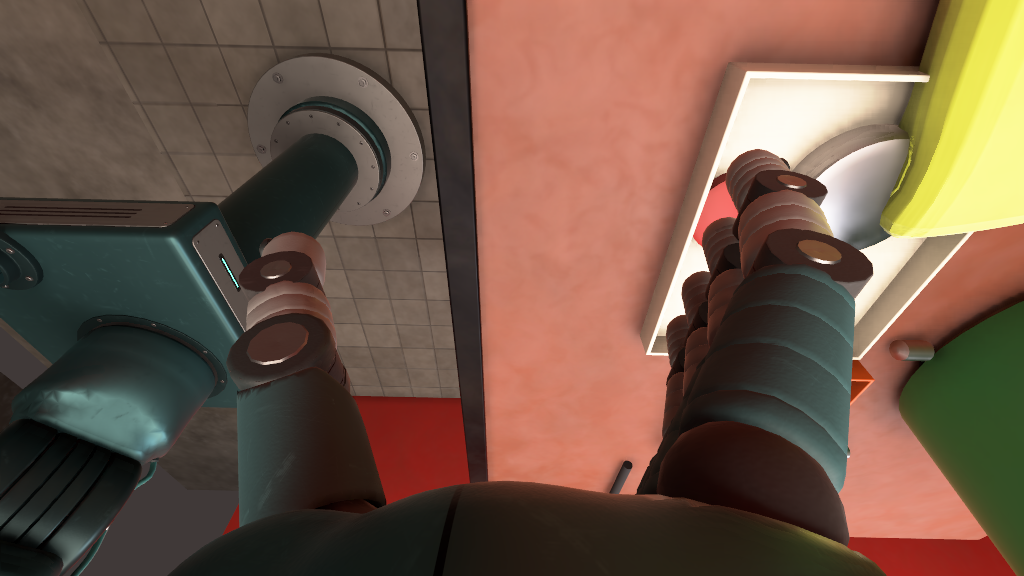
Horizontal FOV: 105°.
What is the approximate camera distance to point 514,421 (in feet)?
1.759

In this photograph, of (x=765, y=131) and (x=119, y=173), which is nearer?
(x=765, y=131)

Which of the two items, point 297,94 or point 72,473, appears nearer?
point 72,473

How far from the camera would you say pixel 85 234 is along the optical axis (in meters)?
0.410

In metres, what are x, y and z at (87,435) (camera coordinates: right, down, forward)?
(-0.457, 0.159, 0.425)

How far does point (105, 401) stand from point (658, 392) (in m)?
0.631

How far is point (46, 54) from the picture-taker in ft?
3.327

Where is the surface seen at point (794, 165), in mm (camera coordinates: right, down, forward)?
(214, -93, 300)

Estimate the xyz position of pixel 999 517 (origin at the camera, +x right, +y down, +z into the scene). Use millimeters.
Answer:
(448, 211, 362)

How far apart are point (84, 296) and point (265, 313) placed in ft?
1.846

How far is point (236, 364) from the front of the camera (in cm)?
9.0

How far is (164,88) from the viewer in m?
1.058

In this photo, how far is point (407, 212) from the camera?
1287 mm

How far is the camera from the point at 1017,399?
35.0 cm

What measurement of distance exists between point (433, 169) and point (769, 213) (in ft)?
3.912

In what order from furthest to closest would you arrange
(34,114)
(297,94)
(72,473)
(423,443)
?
(423,443) > (34,114) > (297,94) > (72,473)

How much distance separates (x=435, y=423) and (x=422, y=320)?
547mm

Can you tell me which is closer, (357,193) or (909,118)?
(909,118)

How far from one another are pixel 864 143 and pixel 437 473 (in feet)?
5.671

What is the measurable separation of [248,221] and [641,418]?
71.0 centimetres

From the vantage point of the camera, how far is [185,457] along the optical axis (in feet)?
7.776

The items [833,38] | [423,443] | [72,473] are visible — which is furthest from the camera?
[423,443]

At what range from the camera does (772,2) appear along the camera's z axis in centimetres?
23.9
